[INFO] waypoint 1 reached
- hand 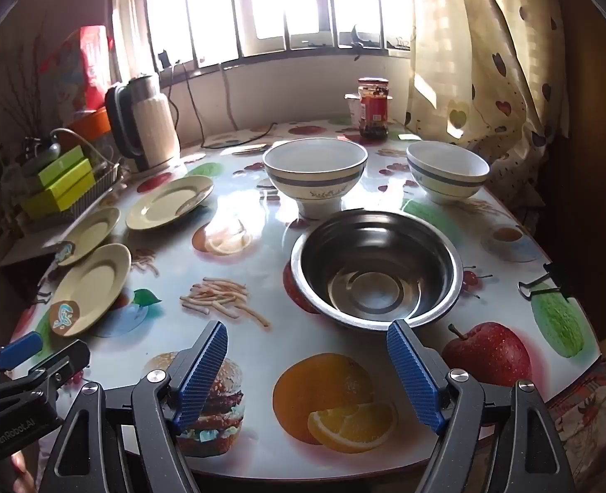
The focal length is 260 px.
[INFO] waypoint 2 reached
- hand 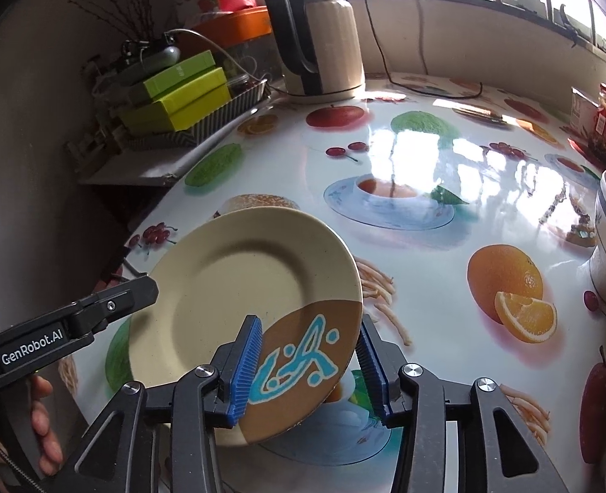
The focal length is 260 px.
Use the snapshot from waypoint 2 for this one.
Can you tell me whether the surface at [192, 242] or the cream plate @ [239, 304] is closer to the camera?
That would be the cream plate @ [239, 304].
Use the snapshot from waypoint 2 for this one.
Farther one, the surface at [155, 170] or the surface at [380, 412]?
It would be the surface at [155, 170].
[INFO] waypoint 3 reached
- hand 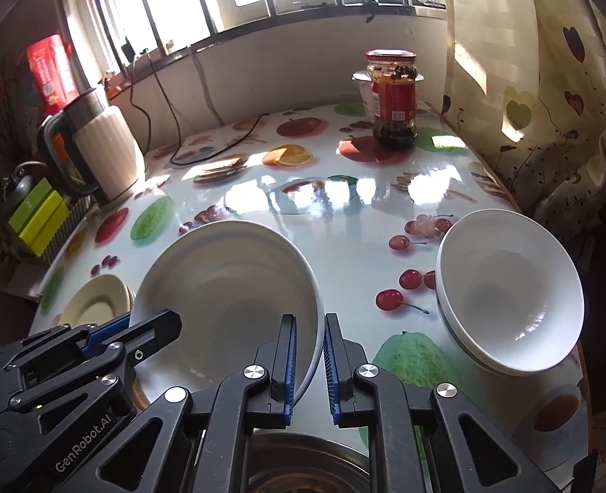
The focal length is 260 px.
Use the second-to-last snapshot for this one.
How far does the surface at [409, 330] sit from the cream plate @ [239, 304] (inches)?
Estimated: 4in.
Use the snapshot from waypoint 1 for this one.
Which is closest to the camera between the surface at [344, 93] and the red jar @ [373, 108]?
It looks like the red jar @ [373, 108] is nearer.
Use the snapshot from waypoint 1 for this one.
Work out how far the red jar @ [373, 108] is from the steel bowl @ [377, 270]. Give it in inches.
Roughly 16in.
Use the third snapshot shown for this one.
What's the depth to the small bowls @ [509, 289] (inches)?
I'd say 5in.
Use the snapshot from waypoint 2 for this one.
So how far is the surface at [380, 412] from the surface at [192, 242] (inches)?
Straight line: 6in.
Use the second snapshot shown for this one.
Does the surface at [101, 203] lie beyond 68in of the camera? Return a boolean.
false
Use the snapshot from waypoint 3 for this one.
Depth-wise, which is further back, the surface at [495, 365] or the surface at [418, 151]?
It would be the surface at [418, 151].
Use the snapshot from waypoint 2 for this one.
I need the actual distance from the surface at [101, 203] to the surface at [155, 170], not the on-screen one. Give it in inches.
Looks like 26in.
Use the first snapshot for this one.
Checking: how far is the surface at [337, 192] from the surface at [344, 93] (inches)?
Roughly 23in.
